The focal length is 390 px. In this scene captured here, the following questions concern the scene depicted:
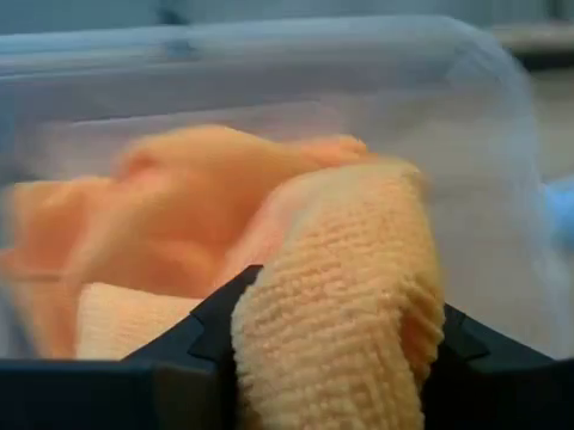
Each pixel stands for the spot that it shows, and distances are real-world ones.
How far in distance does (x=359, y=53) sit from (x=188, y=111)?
0.466 feet

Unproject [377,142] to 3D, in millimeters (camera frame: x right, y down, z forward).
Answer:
(70, -56, 303)

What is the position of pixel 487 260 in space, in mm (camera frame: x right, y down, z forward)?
(161, 37, 310)

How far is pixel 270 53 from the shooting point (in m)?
0.295

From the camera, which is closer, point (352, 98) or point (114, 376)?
point (114, 376)

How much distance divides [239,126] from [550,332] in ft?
0.982

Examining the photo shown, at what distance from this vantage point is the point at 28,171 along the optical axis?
25.9 centimetres

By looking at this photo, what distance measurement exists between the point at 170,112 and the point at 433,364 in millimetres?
259

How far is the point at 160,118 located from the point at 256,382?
0.247 metres

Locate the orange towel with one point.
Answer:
(344, 281)

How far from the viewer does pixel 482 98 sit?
322mm

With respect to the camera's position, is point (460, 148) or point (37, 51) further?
point (460, 148)

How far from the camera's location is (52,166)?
0.262 m

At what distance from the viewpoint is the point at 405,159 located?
30.5cm

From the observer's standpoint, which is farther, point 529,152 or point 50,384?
point 529,152

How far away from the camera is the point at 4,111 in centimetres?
26.0

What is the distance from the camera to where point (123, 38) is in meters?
0.277

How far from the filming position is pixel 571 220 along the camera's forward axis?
0.922 feet
